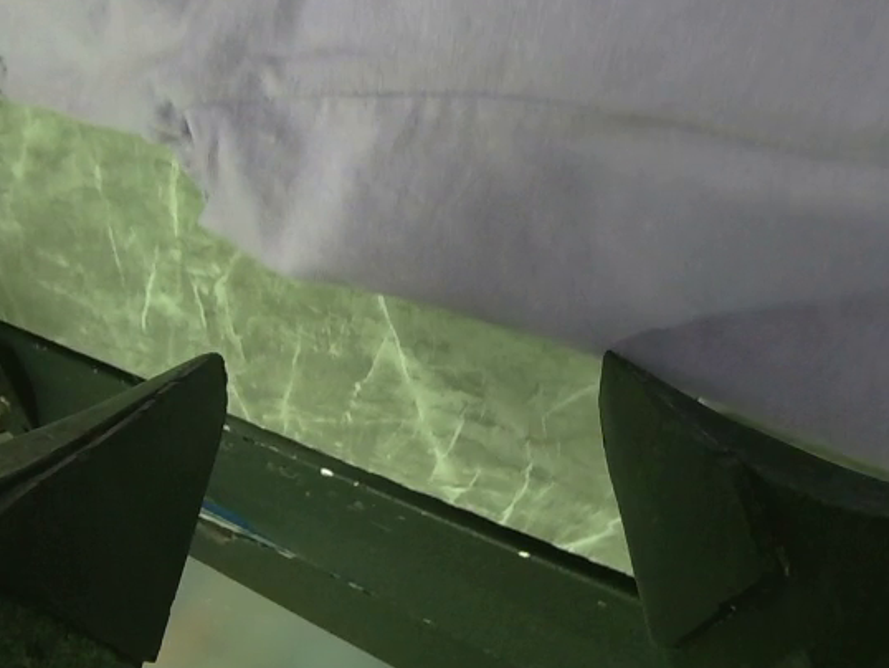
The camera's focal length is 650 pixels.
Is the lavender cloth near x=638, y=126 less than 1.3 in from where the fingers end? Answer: Nope.
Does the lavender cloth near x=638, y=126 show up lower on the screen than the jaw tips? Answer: Nope.
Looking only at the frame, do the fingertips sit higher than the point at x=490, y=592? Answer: Yep.
